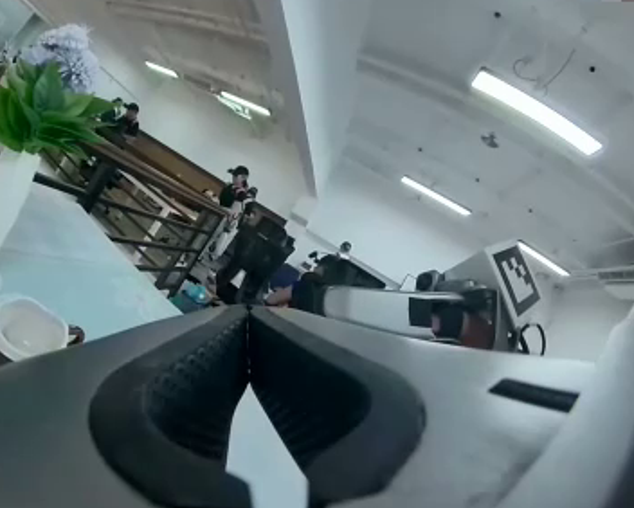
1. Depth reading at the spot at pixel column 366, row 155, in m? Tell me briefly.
Approximately 5.14m.
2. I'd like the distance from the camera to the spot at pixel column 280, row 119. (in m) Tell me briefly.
Close to 4.76m.
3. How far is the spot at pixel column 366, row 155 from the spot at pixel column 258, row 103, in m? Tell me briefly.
Roughly 2.34m in a straight line.
